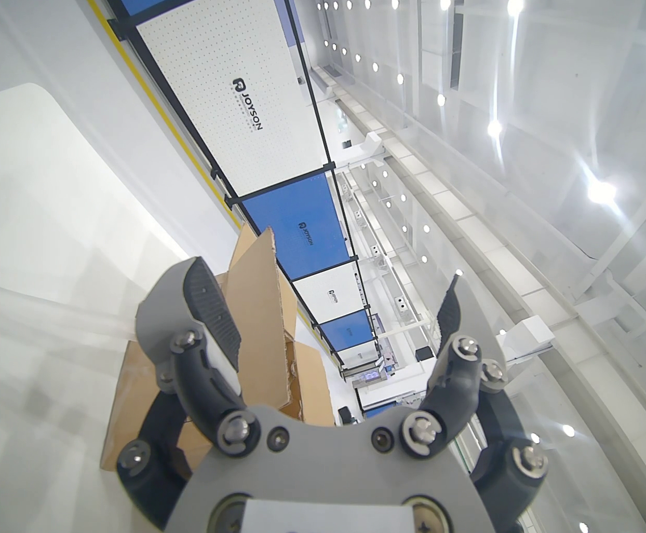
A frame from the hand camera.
Which is the closer of the two, the spot at (471, 216) or the spot at (318, 173)? Should be the spot at (318, 173).
Which is closest to the camera between the spot at (219, 38) and the spot at (395, 336)? It's the spot at (219, 38).
What's the depth of the spot at (421, 77) in this frame? I'd say 549 cm.
Compute the depth of the spot at (416, 53) in camera coordinates. It's 534 cm away.
What's the distance to the spot at (459, 99) from the camera position? Approximately 495 cm.
Please give distance of the spot at (219, 38) from the spot at (395, 336). Looks like 672 cm.
